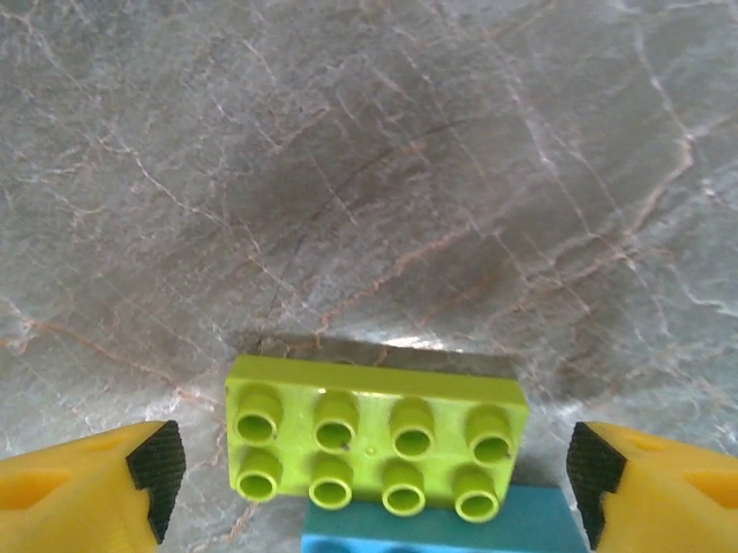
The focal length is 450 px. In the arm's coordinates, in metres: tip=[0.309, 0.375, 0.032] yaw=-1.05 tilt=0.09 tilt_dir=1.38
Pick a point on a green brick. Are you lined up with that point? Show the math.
Green brick: pixel (331, 432)
Where the gripper would land: (376, 433)
Error right in the picture ~ -0.010 m
Error up in the picture ~ 0.001 m
Picture right, in the arm's axes = (cos(yaw), sin(yaw)) = (cos(-1.05), sin(-1.05)) = (0.498, -0.867)
Picture up, in the arm's axes = (-sin(yaw), cos(yaw)) = (0.867, 0.498)
Move = error right * picture right + error up * picture up = -0.010 * (0.498, -0.867) + 0.001 * (0.867, 0.498) = (-0.004, 0.009) m
New position = tip + move = (0.309, 0.375) + (-0.004, 0.009) = (0.305, 0.384) m
Distance to move = sqrt((-0.004)**2 + 0.009**2) = 0.010 m
Lined up (within 0.02 m)? 0.010 < 0.02, so yes
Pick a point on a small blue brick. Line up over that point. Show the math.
Small blue brick: pixel (534, 523)
Where the gripper would land: (376, 433)
Error right in the picture ~ 0.037 m
Error up in the picture ~ -0.024 m
Picture right, in the arm's axes = (cos(yaw), sin(yaw)) = (cos(-1.05), sin(-1.05)) = (0.498, -0.867)
Picture up, in the arm's axes = (-sin(yaw), cos(yaw)) = (0.867, 0.498)
Move = error right * picture right + error up * picture up = 0.037 * (0.498, -0.867) + (-0.024) * (0.867, 0.498) = (-0.002, -0.044) m
New position = tip + move = (0.309, 0.375) + (-0.002, -0.044) = (0.307, 0.331) m
Distance to move = sqrt((-0.002)**2 + (-0.044)**2) = 0.044 m
Lined up already (within 0.02 m)? 0.044 >= 0.02, so no
